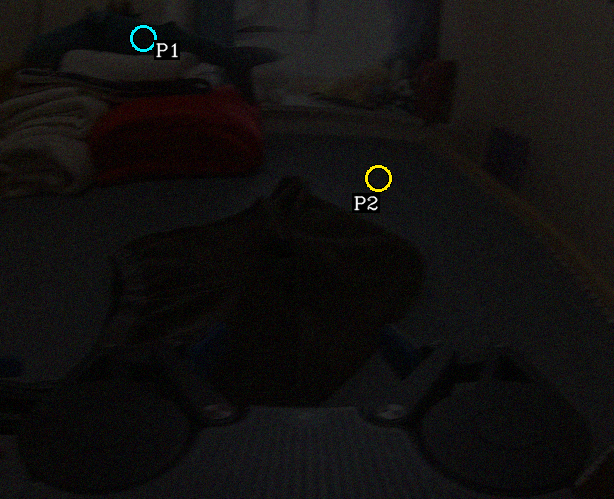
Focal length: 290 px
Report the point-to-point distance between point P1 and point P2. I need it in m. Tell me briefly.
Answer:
1.001 metres or so.
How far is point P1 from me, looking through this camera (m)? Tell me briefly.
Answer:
Looks like 0.725 metres.
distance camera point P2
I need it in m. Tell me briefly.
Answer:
Maybe 0.940 metres.
